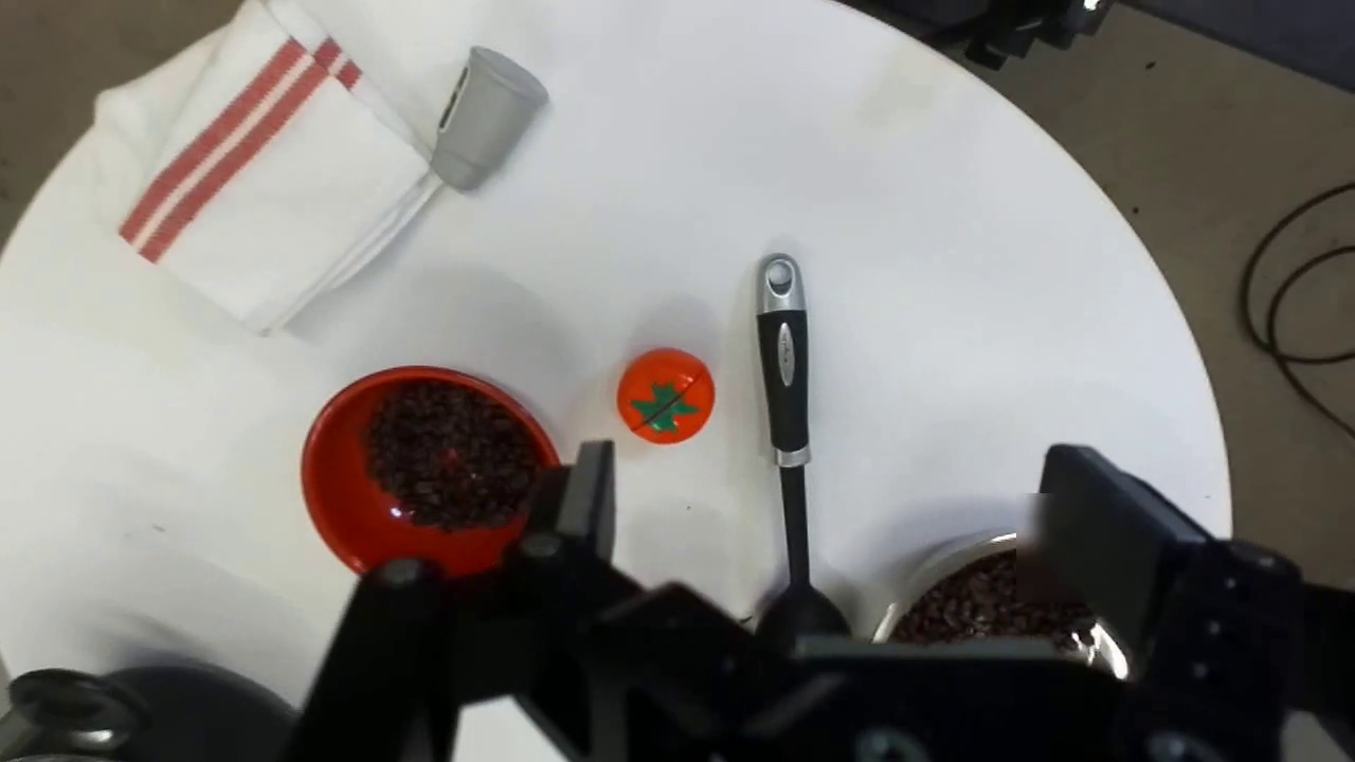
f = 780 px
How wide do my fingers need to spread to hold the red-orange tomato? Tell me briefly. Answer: Best guess: 5.8 cm.
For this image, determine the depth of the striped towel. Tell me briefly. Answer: 43.4 cm.
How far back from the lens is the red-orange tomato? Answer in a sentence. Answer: Its depth is about 46.0 cm.
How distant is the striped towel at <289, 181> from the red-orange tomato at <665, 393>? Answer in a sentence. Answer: They're about 24.2 cm apart.
